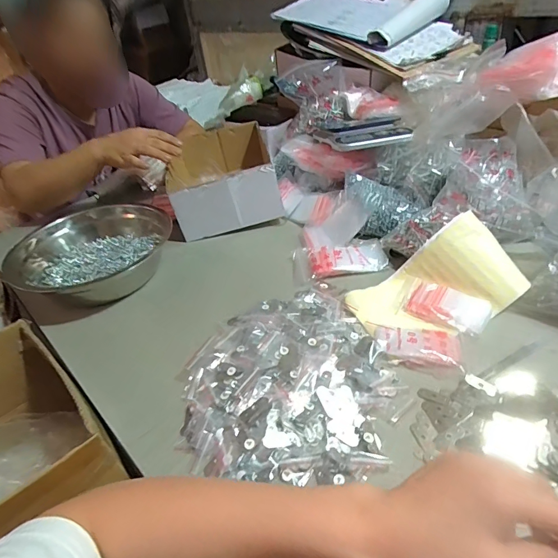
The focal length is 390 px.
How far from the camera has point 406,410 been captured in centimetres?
40.7

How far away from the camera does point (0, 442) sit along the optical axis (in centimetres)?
53.0

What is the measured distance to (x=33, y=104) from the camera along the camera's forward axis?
86.7 centimetres

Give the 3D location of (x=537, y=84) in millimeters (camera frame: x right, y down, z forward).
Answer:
(384, -289, 579)

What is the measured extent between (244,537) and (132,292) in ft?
1.389

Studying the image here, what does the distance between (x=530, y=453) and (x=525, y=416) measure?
1.48 inches

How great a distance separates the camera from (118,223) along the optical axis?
66.2cm

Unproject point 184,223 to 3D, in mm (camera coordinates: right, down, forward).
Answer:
(-164, -97, 675)

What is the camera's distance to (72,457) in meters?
0.352

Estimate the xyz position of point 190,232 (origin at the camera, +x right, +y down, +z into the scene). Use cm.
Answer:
(-15.7, -8.2, 69.2)

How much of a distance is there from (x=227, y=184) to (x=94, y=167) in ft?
1.060

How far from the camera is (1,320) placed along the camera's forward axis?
0.578m

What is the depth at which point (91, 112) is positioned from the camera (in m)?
0.921

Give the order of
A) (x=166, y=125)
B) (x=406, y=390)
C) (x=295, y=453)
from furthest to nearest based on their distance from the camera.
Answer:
(x=166, y=125), (x=406, y=390), (x=295, y=453)

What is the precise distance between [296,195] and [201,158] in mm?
281

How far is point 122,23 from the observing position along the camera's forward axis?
1842mm

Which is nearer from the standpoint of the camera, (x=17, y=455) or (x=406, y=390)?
(x=406, y=390)

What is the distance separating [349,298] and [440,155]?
29.8 centimetres

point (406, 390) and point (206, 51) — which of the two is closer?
point (406, 390)

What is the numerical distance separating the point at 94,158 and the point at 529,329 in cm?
76.1

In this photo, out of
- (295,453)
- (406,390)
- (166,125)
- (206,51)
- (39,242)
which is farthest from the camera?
(206,51)

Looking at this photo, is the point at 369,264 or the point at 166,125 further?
the point at 166,125

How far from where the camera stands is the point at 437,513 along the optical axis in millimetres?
242
